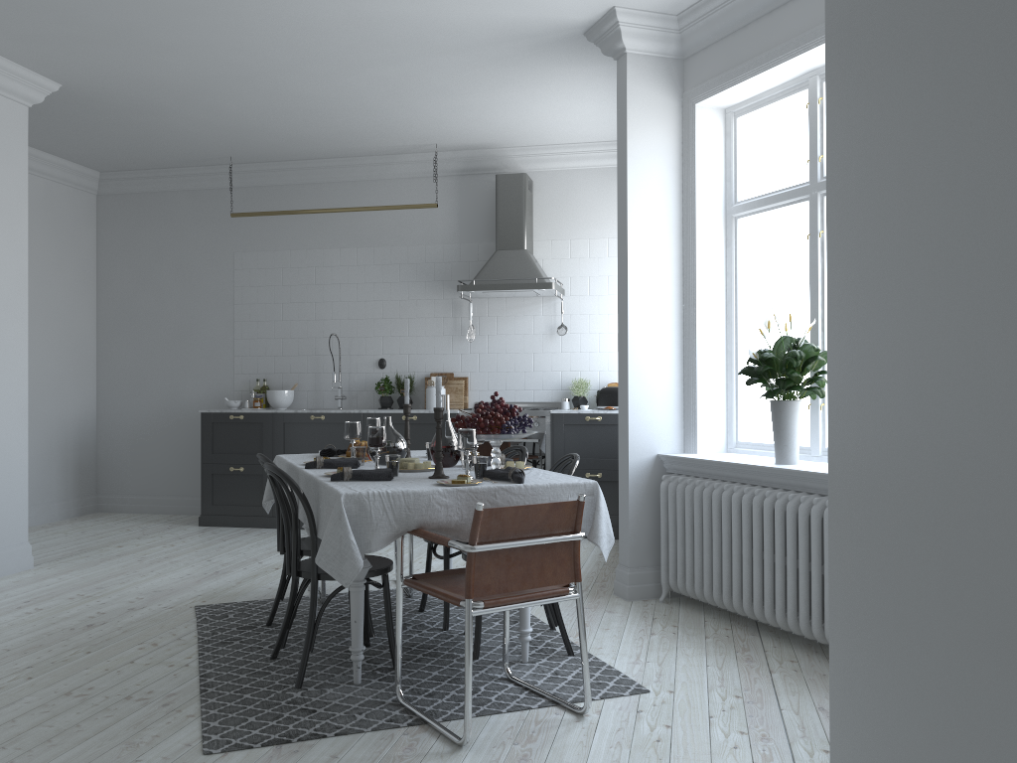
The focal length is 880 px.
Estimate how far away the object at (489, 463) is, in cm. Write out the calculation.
Edge pixels: (458, 461), (515, 465)
Physical span ~ 28.2 cm
Span in the image = sqrt((515 - 458)**2 + (465 - 461)**2) = 57 px
Distance from the camera = focal length * physical span / span in the image = 880 * 28.2 / 57 = 435.4 cm
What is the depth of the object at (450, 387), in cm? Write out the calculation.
Edge pixels: (425, 394), (467, 394)
Physical span ~ 38.1 cm
Span in the image = 467 - 425 = 42 px
Distance from the camera = focal length * physical span / span in the image = 880 * 38.1 / 42 = 798.3 cm
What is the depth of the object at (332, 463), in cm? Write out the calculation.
Edge pixels: (305, 463), (361, 463)
Physical span ~ 26.7 cm
Span in the image = 361 - 305 = 56 px
Distance from the camera = focal length * physical span / span in the image = 880 * 26.7 / 56 = 419.6 cm
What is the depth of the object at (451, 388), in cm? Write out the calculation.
Edge pixels: (425, 387), (468, 387)
Physical span ~ 39.0 cm
Span in the image = 468 - 425 = 43 px
Distance from the camera = focal length * physical span / span in the image = 880 * 39.0 / 43 = 798.1 cm
